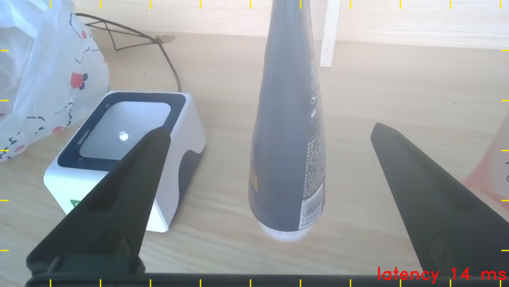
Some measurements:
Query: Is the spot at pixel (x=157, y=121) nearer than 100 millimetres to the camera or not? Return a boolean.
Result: false
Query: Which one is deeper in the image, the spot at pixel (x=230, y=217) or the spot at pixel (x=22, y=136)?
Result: the spot at pixel (x=22, y=136)
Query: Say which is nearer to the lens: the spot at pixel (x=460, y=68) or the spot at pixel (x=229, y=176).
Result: the spot at pixel (x=229, y=176)
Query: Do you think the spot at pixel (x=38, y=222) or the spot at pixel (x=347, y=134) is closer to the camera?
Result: the spot at pixel (x=38, y=222)
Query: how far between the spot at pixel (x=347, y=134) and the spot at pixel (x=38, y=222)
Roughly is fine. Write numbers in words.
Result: three hundred twenty-two millimetres
